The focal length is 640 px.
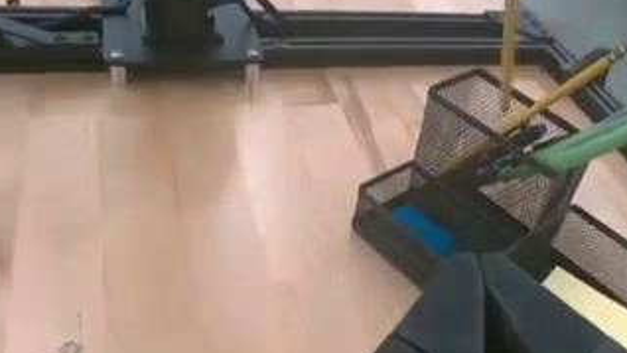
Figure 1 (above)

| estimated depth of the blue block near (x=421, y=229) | 42 cm |
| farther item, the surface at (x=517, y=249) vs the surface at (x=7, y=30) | the surface at (x=7, y=30) |
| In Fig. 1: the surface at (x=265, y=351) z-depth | 37 cm |
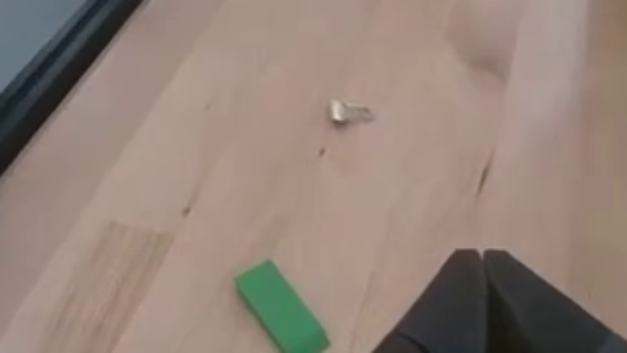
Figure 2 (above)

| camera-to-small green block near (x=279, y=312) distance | 29 cm |
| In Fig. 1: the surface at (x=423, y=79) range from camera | 60 cm |
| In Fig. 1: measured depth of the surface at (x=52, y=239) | 42 cm |
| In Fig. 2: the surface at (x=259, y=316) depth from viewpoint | 29 cm |
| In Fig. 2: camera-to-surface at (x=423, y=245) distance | 31 cm |
